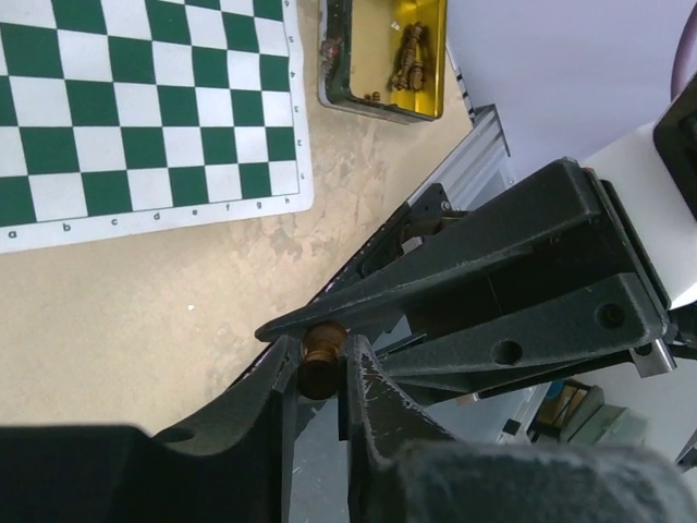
Please tell me the depth of the surface at (163,150) as seen from the camera. Tell me briefly. -> The camera is 43.4 cm from the surface at (163,150).
Give an estimate of the distance between the surface at (528,156) and the surface at (234,171). Tell me briefly. -> Straight line: 53.9 cm.
What's the distance from my viewpoint to the surface at (240,250)? Tell me briefly. -> Roughly 49.7 cm.
